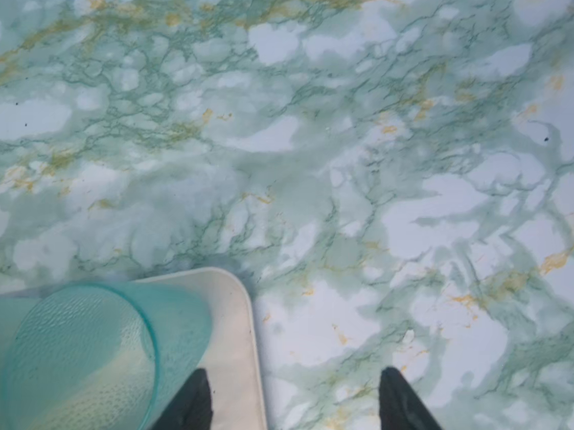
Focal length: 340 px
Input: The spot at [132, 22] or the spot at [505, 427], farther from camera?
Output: the spot at [132, 22]
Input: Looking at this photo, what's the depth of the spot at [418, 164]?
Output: 29.0 cm
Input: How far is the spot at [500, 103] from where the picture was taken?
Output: 29.3 cm
